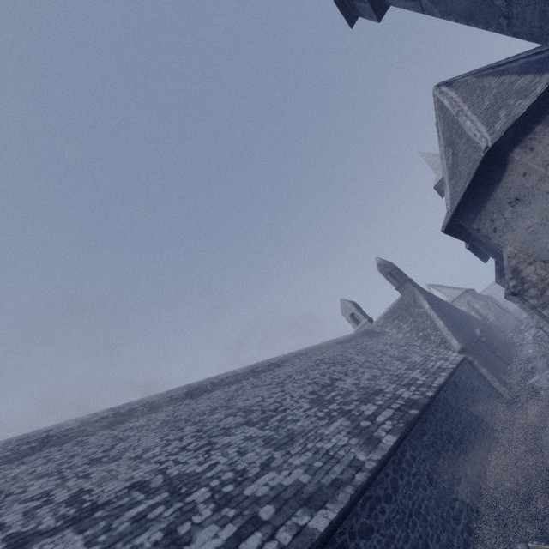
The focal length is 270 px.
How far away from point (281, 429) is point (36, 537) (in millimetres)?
5829

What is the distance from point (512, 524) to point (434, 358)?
10.4 m

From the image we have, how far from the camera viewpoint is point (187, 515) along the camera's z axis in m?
5.29

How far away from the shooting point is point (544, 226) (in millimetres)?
8523

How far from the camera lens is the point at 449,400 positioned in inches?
454

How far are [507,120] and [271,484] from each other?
1169cm

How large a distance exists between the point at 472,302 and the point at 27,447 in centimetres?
4891

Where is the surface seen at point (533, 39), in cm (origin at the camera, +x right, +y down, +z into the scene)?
(681, -618, 720)

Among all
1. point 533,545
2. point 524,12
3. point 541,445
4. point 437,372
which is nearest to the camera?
point 533,545

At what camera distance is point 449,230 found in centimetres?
1187

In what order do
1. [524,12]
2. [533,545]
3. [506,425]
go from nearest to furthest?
[533,545] → [524,12] → [506,425]

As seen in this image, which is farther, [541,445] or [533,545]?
[541,445]

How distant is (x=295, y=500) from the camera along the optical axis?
18.3ft

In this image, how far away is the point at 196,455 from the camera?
24.4 ft

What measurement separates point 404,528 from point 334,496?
185cm

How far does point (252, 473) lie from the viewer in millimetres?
6516

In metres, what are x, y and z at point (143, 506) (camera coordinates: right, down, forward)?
(-2.67, 4.74, 5.61)

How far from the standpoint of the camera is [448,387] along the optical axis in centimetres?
1238

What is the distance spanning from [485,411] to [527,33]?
14027 millimetres

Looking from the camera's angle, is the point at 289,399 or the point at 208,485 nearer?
the point at 208,485

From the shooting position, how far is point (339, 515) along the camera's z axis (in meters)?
5.18

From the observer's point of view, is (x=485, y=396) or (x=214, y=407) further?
(x=485, y=396)

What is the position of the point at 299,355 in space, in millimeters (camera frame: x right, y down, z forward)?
(1694, 5426, 18375)
